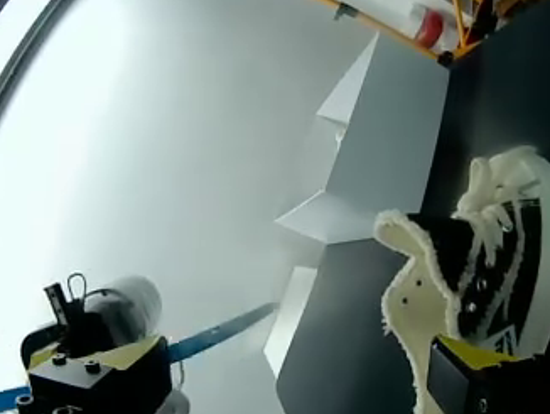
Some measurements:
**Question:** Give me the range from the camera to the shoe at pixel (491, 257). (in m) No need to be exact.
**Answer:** About 0.2 m

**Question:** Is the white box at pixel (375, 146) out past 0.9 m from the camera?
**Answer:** No

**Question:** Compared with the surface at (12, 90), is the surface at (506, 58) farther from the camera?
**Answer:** No

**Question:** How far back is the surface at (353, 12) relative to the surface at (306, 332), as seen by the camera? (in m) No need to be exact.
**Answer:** About 0.6 m

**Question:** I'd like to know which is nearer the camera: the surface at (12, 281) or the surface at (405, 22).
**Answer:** The surface at (12, 281)

